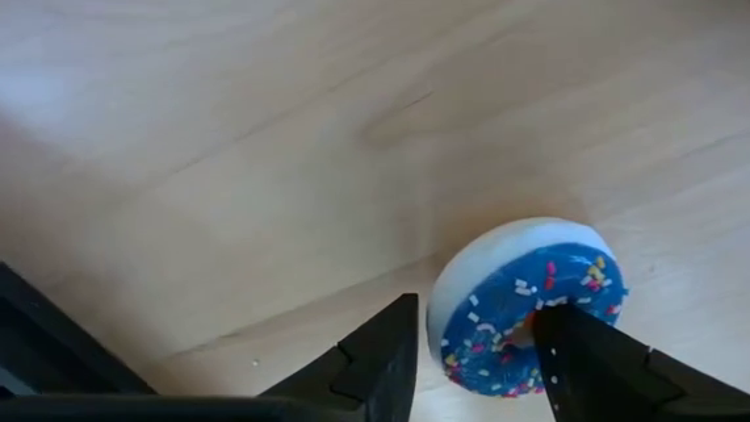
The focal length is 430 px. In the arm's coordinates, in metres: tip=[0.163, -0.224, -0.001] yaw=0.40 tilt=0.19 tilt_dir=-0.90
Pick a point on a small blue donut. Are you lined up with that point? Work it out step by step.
Small blue donut: pixel (532, 318)
Spot straight below the gripper: (463, 309)
Gap right in the picture: about 0.014 m
Gap up in the picture: about 0.005 m, after correcting for the viewing angle (in raw pixels, the point is below the landing spot)
Picture right, in the arm's axes = (cos(yaw), sin(yaw)) = (cos(0.40), sin(0.40)) = (0.921, 0.389)
Picture up, in the arm's axes = (-sin(yaw), cos(yaw)) = (-0.389, 0.921)
Move = gap right * picture right + gap up * picture up = 0.014 * (0.921, 0.389) + 0.005 * (-0.389, 0.921) = (0.011, 0.010) m
New position = tip + move = (0.163, -0.224) + (0.011, 0.010) = (0.174, -0.214) m
Length of the move = sqrt(0.011^2 + 0.010^2) = 0.015 m
Lined up (within 0.02 m)? 0.015 < 0.02, so yes
